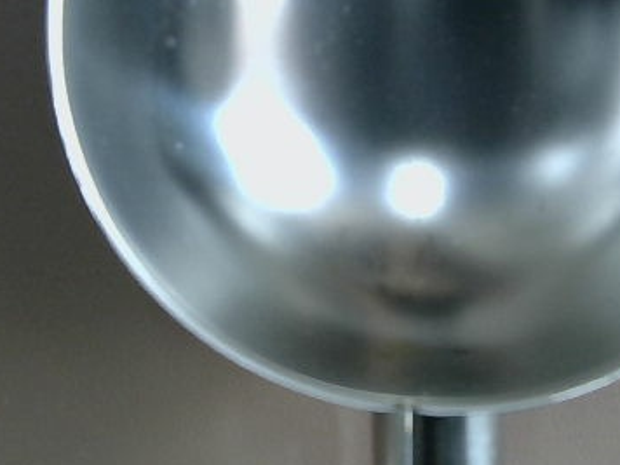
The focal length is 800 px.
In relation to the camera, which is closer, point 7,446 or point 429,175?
point 429,175

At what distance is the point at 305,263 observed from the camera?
13.5 cm

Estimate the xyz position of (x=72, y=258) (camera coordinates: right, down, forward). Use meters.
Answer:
(-0.046, 0.005, 0.157)

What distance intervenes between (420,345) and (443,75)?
47 millimetres

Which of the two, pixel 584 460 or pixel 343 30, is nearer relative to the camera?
pixel 343 30

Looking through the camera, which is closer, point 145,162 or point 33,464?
point 145,162

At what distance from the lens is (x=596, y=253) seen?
0.434 feet

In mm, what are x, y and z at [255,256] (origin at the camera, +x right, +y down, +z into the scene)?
(-9, 4, 134)

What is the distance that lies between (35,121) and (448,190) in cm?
7.6

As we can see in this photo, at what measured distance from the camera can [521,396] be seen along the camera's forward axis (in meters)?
0.117

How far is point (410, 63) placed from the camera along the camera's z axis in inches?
5.47

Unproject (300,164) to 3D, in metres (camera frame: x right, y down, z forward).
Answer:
(-0.002, -0.012, 0.138)

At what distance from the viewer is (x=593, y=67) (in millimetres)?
135

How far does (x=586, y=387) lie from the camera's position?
0.119 metres

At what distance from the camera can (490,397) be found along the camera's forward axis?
0.115 m

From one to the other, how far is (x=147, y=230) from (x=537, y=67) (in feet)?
0.233

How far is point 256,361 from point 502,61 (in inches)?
2.60

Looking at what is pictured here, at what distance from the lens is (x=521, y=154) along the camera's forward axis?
0.138 m

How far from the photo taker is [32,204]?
6.05 inches

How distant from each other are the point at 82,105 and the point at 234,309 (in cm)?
3.9

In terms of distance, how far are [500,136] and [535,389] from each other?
0.147 ft
